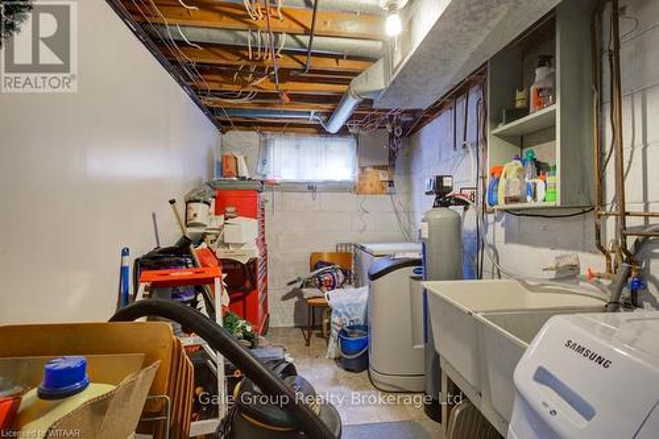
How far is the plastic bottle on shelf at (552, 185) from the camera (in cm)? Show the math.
Opposite edges: (552, 164), (551, 202)
Physical size ≈ 17.8 cm
Apparent size = √((552 − 551)² + (202 − 164)²) = 38 px
Focal length ≈ 320 px
Distance = focal length × physical size / apparent size = 320 × 17.8 / 38 = 149.9 cm
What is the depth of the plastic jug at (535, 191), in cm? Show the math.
Opposite edges: (536, 178), (536, 202)
Physical size ≈ 12.4 cm
Apparent size = 202 − 178 = 24 px
Distance = focal length × physical size / apparent size = 320 × 12.4 / 24 = 165.3 cm
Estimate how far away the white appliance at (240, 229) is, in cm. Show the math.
Opposite edges: (222, 231), (258, 231)
Physical size ≈ 29.7 cm
Apparent size = 258 − 222 = 36 px
Distance = focal length × physical size / apparent size = 320 × 29.7 / 36 = 264.0 cm
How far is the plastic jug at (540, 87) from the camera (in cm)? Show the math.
Opposite edges: (542, 54), (542, 109)
Physical size ≈ 27.3 cm
Apparent size = 109 − 54 = 55 px
Distance = focal length × physical size / apparent size = 320 × 27.3 / 55 = 158.8 cm
